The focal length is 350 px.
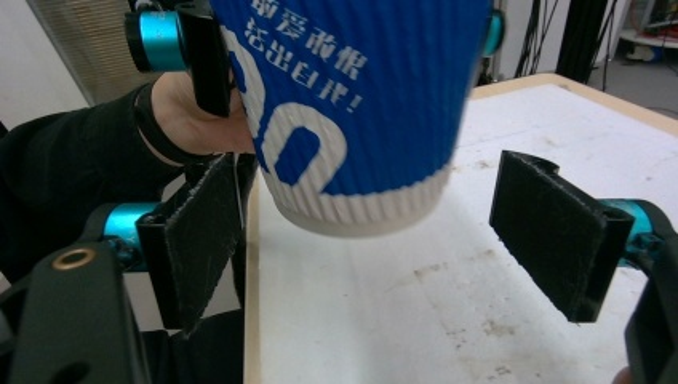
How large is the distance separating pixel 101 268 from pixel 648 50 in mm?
3220

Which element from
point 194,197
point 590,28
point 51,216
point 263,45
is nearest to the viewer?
point 263,45

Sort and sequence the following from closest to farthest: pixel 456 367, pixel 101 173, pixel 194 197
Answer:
pixel 194 197, pixel 456 367, pixel 101 173

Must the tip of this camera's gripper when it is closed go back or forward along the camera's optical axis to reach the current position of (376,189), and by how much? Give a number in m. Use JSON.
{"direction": "back", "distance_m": 0.038}

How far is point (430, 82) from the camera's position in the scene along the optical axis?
62mm

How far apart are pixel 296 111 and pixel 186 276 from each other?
0.053m

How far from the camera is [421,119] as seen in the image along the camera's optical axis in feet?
0.217

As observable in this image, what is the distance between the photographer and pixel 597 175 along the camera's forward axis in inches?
14.88

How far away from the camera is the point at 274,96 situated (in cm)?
6.5

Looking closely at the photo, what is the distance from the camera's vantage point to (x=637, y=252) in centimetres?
8.6

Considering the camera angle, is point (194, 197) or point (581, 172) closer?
point (194, 197)

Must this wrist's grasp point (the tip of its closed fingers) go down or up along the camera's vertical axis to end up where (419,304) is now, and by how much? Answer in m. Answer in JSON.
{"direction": "down", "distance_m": 0.085}

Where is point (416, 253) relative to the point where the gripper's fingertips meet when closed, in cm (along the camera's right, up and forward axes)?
(6.3, -5.1, 21.1)

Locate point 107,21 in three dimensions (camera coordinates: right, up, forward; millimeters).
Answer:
(-1276, 938, 1904)

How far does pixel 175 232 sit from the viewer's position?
3.30 inches

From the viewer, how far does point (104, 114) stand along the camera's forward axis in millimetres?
261

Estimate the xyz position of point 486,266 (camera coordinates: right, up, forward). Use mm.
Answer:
(128, -65, 300)

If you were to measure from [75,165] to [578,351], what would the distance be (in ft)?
1.302

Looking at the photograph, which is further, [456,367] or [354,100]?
[456,367]

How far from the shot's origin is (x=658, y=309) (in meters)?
0.073

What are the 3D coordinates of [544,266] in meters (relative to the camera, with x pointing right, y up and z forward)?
(0.060, -0.022, 0.100)

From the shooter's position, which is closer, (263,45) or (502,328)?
(263,45)

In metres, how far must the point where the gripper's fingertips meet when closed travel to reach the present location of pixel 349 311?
0.194

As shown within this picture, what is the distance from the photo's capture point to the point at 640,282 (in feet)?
0.872

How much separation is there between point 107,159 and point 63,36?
223.9 cm

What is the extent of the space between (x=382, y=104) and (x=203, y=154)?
0.215 m

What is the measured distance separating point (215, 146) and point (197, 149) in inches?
0.64
